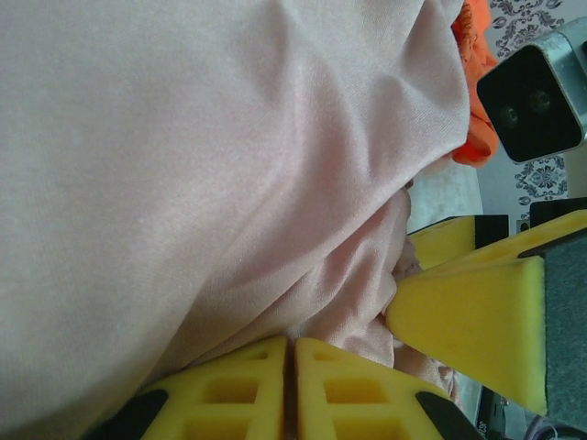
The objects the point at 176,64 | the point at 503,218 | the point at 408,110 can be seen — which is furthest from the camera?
the point at 503,218

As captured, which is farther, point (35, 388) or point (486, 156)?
point (486, 156)

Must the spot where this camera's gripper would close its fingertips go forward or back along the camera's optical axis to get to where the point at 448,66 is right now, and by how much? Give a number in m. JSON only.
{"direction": "forward", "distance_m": 0.024}

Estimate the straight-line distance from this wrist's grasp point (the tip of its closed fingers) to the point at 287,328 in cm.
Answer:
0.7

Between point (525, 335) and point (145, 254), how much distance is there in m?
0.083

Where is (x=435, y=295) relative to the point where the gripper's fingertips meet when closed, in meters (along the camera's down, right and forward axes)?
(-0.015, 0.039, 0.003)

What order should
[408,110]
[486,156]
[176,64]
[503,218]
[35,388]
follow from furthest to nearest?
[486,156] > [503,218] > [408,110] > [176,64] > [35,388]

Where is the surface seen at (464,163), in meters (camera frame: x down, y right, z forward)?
(-0.044, 0.132, 0.268)

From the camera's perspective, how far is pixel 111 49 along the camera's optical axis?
0.068 m

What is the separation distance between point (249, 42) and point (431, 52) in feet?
0.222

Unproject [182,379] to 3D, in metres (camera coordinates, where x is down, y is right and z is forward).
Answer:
(0.030, -0.020, 0.068)

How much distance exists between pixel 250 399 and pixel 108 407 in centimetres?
2.5

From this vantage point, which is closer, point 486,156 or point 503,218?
point 503,218

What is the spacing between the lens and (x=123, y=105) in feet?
0.222

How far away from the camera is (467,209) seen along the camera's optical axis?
0.378m

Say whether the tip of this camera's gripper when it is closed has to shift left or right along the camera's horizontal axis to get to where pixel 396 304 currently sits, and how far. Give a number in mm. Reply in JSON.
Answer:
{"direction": "right", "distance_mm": 32}

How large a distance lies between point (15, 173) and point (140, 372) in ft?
0.132

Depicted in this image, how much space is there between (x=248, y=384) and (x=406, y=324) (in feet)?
0.176

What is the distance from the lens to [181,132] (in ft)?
0.239

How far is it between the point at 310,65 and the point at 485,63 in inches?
9.93

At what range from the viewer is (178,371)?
0.074 meters

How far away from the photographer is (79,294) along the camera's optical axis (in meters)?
0.060

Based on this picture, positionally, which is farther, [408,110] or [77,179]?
[408,110]

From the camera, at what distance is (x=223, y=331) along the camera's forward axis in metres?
0.082

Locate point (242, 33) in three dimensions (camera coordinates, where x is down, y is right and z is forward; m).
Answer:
(-0.045, -0.011, 0.085)

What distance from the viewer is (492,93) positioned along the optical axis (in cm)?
15.2

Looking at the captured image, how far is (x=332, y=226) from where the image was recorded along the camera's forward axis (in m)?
0.095
